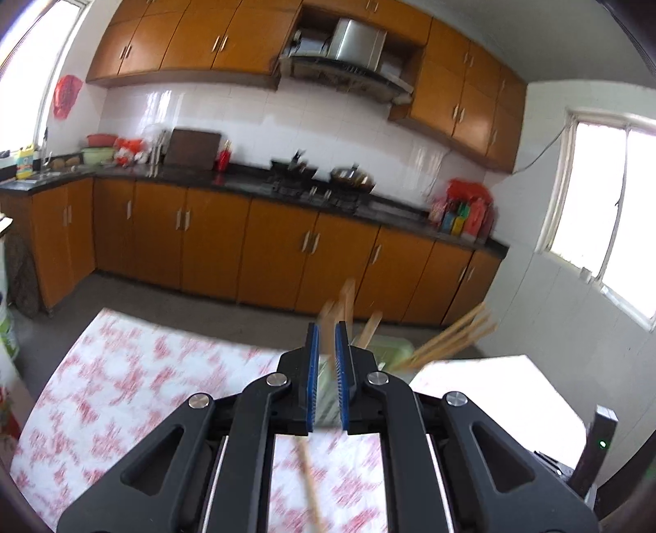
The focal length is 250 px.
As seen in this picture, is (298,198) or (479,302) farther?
(479,302)

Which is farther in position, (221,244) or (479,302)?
(479,302)

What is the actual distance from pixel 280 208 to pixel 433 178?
1.419 m

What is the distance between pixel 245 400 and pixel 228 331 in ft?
4.698

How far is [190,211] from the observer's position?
1.256m

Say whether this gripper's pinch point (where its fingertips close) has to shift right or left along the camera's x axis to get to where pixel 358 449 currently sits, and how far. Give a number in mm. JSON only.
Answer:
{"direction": "right", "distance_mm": 47}

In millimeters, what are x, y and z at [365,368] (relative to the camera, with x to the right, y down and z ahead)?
(13, 36, 85)

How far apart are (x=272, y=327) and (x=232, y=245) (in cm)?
55.2

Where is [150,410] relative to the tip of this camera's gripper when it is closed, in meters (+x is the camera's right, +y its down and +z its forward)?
(-0.255, 0.173, 0.124)

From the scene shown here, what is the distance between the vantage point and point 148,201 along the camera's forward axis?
3.863 ft

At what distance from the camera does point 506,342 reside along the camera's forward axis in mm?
1546

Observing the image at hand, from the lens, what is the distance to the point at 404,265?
160.9 cm

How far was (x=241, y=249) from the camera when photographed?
1405 mm

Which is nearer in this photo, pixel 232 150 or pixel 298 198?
pixel 298 198

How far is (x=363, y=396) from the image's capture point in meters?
0.072

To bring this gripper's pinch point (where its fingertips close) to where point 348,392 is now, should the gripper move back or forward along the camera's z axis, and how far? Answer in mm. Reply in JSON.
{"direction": "back", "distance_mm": 59}

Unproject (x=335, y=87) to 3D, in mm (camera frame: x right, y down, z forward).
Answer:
(60, -1305, 1507)

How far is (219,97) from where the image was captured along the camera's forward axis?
4.823ft

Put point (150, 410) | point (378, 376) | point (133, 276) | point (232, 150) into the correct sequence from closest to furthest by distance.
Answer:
point (378, 376) < point (150, 410) < point (133, 276) < point (232, 150)

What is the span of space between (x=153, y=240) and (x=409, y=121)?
187.8 cm

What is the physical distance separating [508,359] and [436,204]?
161.6 centimetres

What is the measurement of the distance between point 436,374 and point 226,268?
128.3 cm

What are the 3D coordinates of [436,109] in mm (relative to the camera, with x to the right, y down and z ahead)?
(758, -1089, 1393)

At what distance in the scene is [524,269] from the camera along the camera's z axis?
1.509 metres

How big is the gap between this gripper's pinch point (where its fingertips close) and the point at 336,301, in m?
1.532

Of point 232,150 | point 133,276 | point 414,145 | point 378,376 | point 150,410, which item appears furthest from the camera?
point 414,145

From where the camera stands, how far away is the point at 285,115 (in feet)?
5.306
